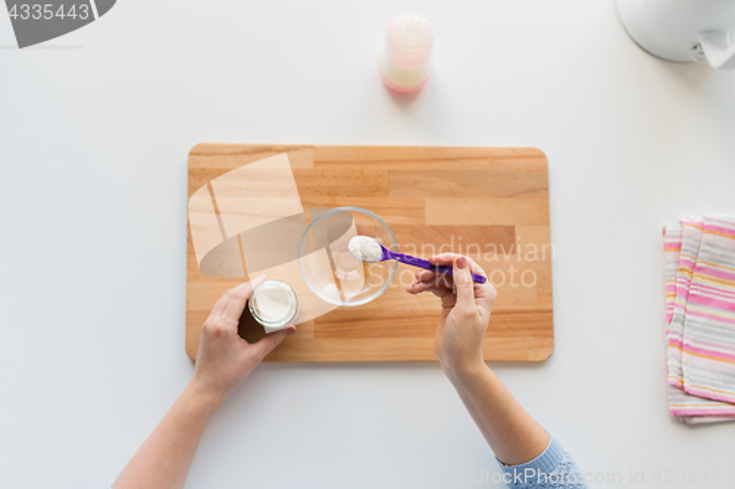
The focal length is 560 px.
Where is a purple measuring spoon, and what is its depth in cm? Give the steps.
Position in the image: (418, 262)
Opposite edges: (350, 251), (487, 279)
Apparent span = sqrt((487 - 350)**2 + (279 - 251)**2) = 140 px
Real span ~ 13.2 cm
Depth = focal length * real span / apparent span = 560 * 13.2 / 140 = 52.8 cm
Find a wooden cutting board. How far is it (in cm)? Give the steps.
Position in the image: (416, 218)
Opposite edges: (190, 238), (551, 247)
Apparent span = sqrt((551 - 190)**2 + (247 - 238)**2) = 361 px
Real span ~ 37.8 cm
Depth = focal length * real span / apparent span = 560 * 37.8 / 361 = 58.6 cm
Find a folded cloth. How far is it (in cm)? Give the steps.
Position in the image: (682, 294)
Opposite edges: (672, 384), (691, 216)
Apparent span = sqrt((691 - 672)**2 + (384 - 216)**2) = 169 px
Real span ~ 17.9 cm
Depth = focal length * real span / apparent span = 560 * 17.9 / 169 = 59.3 cm
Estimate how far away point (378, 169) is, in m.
0.58
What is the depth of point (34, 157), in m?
0.59
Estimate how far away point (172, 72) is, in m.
0.59
